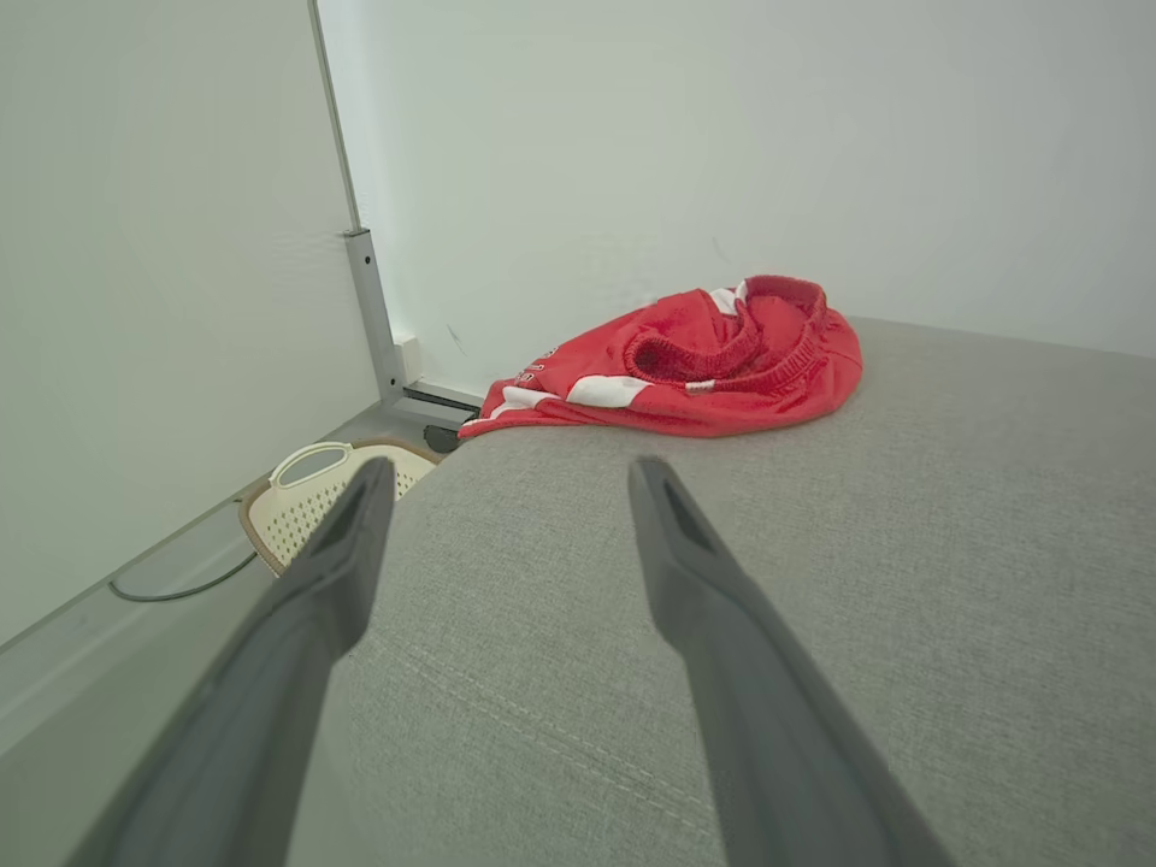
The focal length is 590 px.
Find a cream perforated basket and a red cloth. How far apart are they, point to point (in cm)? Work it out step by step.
Cream perforated basket: pixel (287, 507), depth: about 75.2 cm
Red cloth: pixel (725, 363), depth: about 39.0 cm
Gap across the image: about 44.2 cm
Depth gap = 75.2 - 39.0 = 36.2 cm
Distance = sqrt(gap across the image^2 + depth gap^2) = sqrt(44.2^2 + 36.2^2) = 57.1 cm
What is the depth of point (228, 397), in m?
0.839
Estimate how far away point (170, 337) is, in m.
0.757
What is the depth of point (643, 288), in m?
0.805
